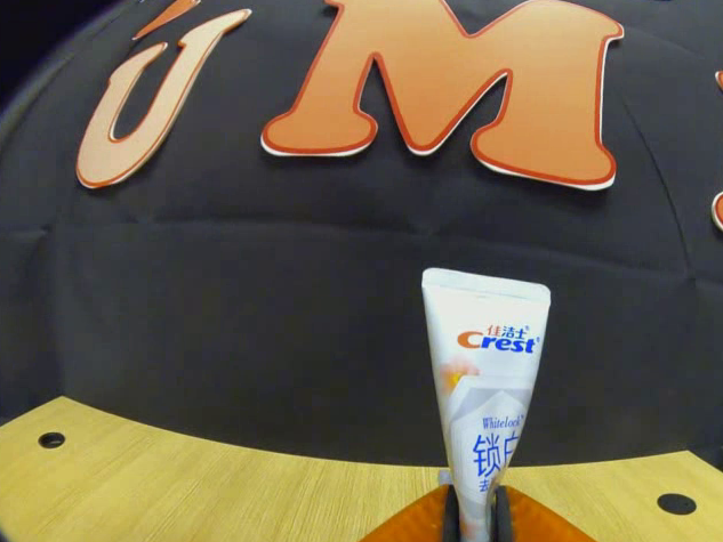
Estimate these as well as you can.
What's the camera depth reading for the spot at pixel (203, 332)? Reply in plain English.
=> 407 mm.
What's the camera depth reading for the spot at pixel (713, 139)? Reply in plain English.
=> 297 mm.
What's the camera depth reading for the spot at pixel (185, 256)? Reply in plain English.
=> 402 mm.
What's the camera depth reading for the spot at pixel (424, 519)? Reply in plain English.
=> 96 mm.
